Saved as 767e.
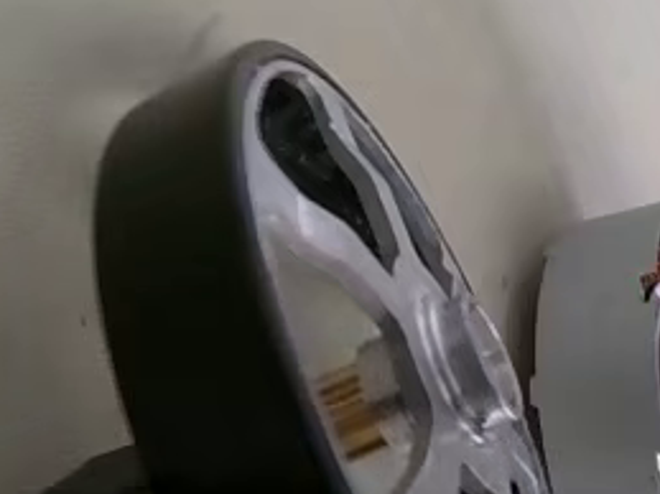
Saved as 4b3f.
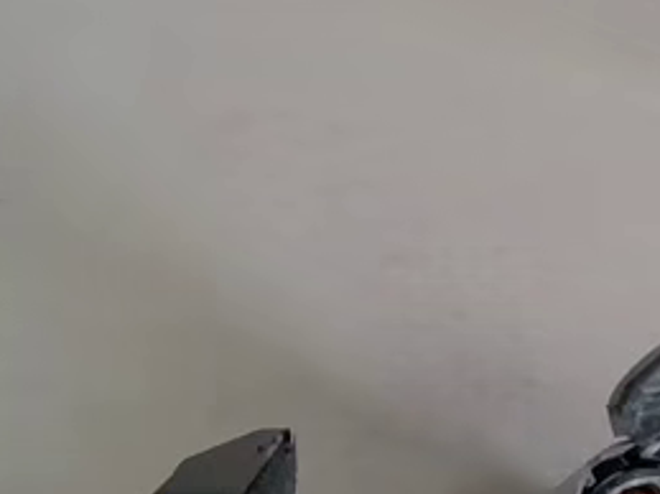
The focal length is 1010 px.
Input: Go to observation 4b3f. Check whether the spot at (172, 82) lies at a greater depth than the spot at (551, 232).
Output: No.
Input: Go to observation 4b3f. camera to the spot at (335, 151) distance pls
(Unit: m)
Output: 0.275
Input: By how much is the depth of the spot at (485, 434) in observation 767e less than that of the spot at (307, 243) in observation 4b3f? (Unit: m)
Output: 0.118
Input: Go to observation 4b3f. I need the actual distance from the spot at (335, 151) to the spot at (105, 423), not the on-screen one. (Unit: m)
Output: 0.123
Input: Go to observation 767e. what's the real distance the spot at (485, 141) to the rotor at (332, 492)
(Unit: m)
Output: 0.149
